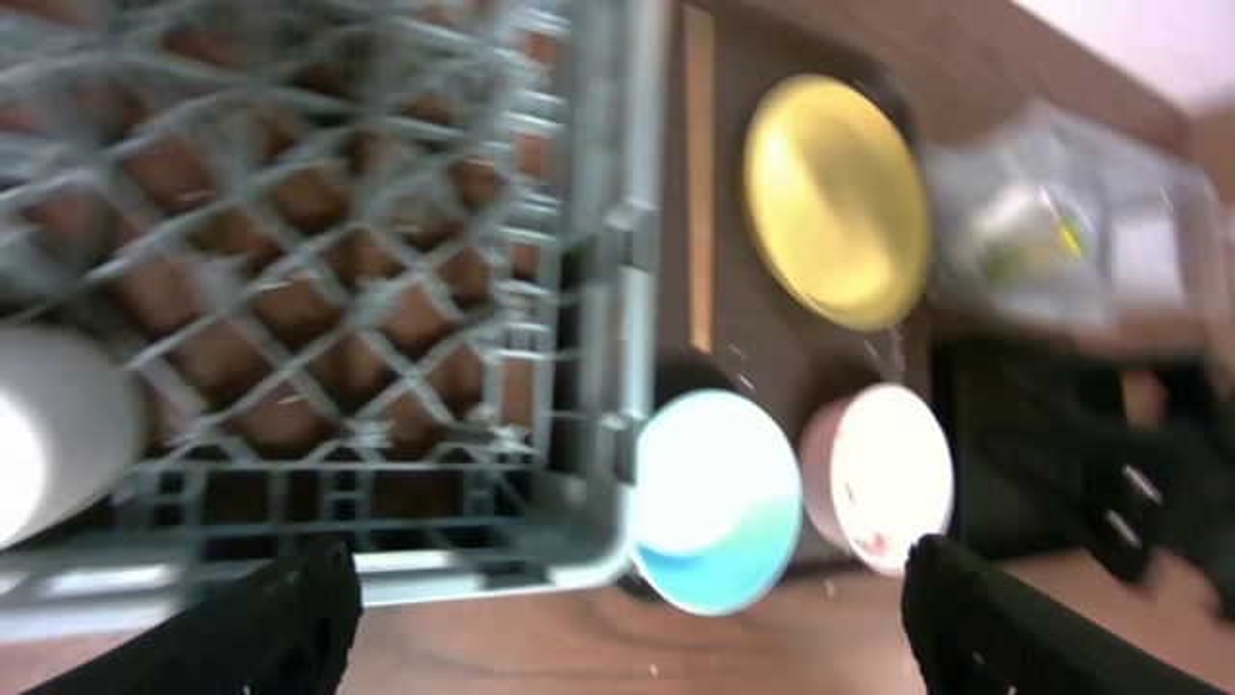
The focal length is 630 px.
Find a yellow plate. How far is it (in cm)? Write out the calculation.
Position in the image: (830, 176)
Edge pixels: (805, 76), (868, 329)
Size in pixels = sqrt((868 - 805)^2 + (329 - 76)^2) = 261 px
True size ≈ 19.4 cm
Distance from the camera = focal length * true size / size in pixels = 630 * 19.4 / 261 = 46.8 cm
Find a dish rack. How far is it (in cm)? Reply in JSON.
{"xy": [332, 184], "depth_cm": 30.8}
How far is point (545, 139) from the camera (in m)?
0.362
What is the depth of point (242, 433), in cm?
27.7
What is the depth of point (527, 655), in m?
0.340
